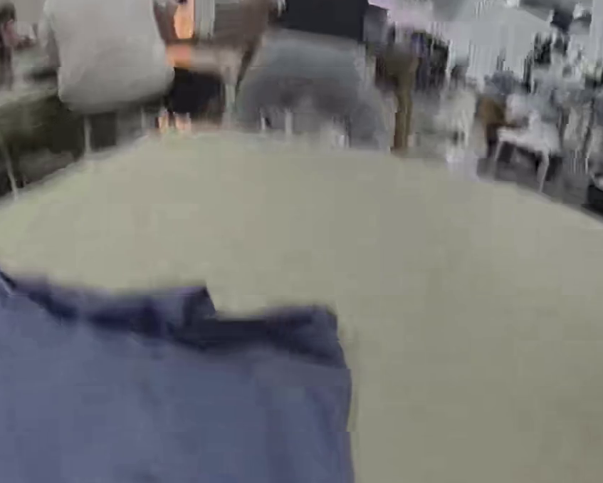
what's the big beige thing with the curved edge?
a table
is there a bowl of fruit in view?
no, there isn't one
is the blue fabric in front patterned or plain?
it looks plain, with just some folds along its top edge.
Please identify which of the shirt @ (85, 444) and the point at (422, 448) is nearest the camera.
The shirt @ (85, 444)
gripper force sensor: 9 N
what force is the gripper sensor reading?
the gripper force sensor reads 9 N.
